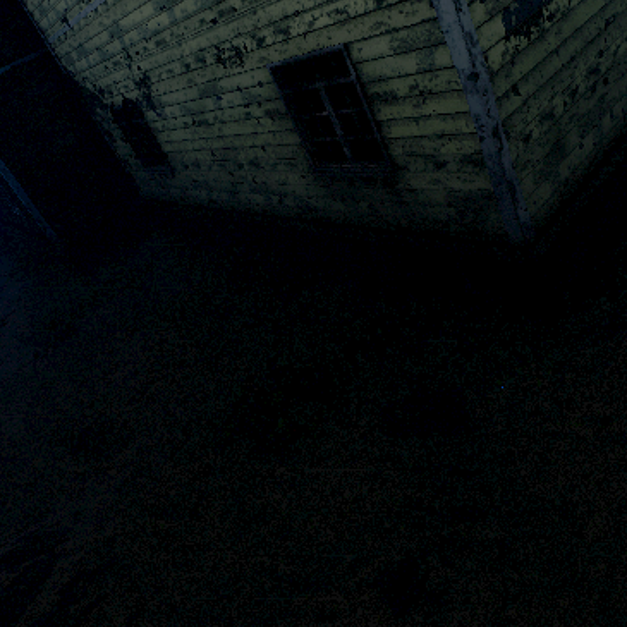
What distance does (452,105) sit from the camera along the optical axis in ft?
15.8

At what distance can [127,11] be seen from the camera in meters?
7.66

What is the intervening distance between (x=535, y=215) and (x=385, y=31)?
229 cm

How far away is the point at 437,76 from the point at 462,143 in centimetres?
68

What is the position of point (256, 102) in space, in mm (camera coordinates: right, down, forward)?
(-748, -2805, 6914)

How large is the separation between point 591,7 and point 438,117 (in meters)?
2.12

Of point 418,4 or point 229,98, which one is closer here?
point 418,4

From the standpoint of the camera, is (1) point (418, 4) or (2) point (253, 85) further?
(2) point (253, 85)

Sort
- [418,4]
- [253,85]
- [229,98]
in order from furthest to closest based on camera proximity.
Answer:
[229,98] → [253,85] → [418,4]

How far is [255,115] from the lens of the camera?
7167 mm

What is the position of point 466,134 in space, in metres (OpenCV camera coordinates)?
(1.41, -1.67, 4.95)

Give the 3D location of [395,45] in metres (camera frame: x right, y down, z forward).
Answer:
(0.76, -2.46, 4.77)

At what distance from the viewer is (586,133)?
5.70 metres

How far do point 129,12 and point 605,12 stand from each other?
21.0 ft

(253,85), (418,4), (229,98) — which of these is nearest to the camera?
(418,4)

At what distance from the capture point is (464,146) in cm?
505

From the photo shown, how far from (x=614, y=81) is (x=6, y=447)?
9.72m

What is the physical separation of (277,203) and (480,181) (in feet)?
12.7

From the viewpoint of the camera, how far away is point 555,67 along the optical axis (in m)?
5.14

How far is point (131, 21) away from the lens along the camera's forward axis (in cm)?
781

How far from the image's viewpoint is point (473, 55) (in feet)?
14.3

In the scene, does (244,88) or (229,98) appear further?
(229,98)

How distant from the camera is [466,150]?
506 cm
